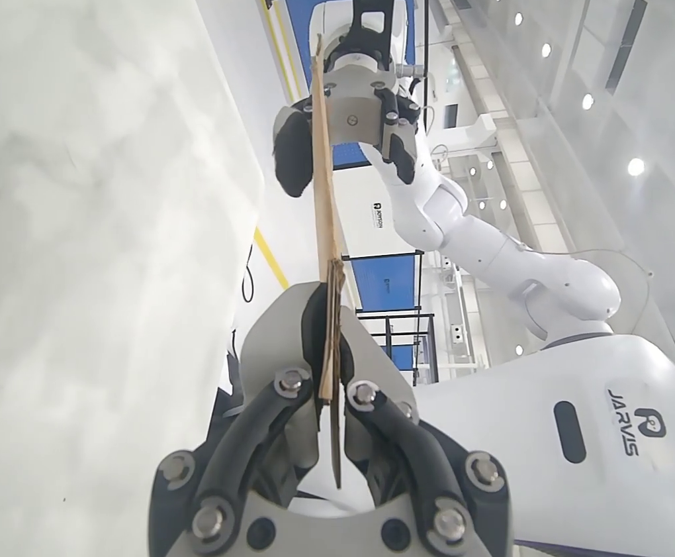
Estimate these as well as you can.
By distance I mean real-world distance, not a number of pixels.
The direct distance between pixel 510,156 and pixel 624,146 works out to 182.2 cm.
The vector from pixel 228,141 to pixel 294,448 has a length of 54.1 cm.
The camera sees pixel 282,125 at a depth of 25.0 cm.
Between pixel 228,141 and pixel 510,156, the one that comes first in depth is pixel 228,141.
When pixel 624,146 and pixel 294,448 are compared by camera distance, the farther is pixel 624,146.
The depth of pixel 524,476 is 34.7 cm.
